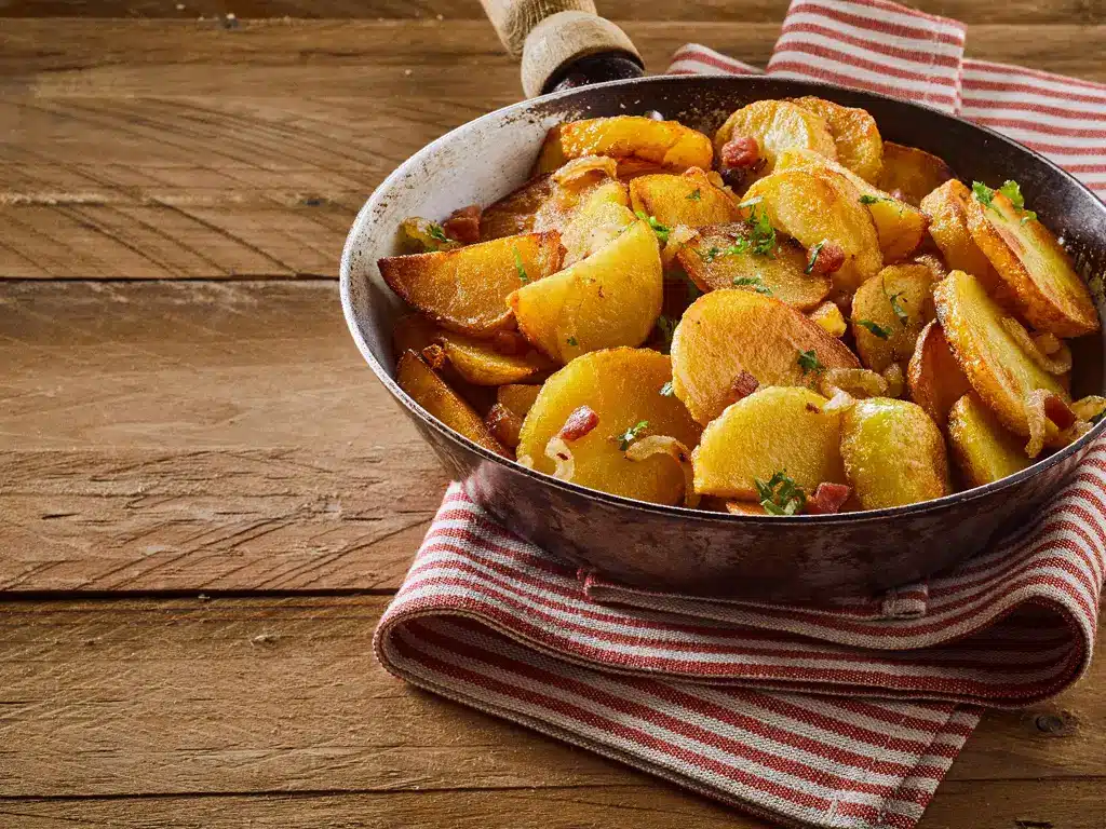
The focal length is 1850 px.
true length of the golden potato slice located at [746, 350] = 5.2 centimetres
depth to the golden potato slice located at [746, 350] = 58.3 centimetres
